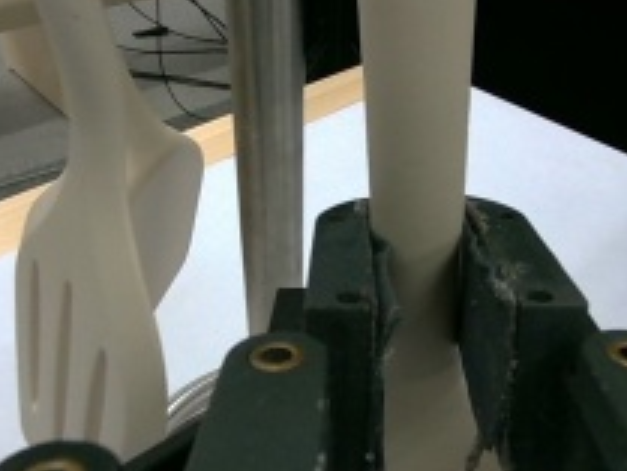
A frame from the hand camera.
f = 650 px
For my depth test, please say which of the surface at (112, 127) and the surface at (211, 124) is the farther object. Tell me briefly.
The more distant is the surface at (211, 124).
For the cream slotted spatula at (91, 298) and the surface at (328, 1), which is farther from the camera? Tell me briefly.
The surface at (328, 1), I'd say.
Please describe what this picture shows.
A dark robotic gripper holds a pale cylindrical handle beside a metal pole and hanging cream-coloured kitchen utensils, above a white surface with a wooden edge.
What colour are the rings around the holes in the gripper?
Brass or gold
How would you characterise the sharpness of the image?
Slightly soft and low in resolution
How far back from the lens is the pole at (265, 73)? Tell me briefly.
It's 15.4 centimetres away.
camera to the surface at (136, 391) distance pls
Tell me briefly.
Estimated at 13.5 centimetres.
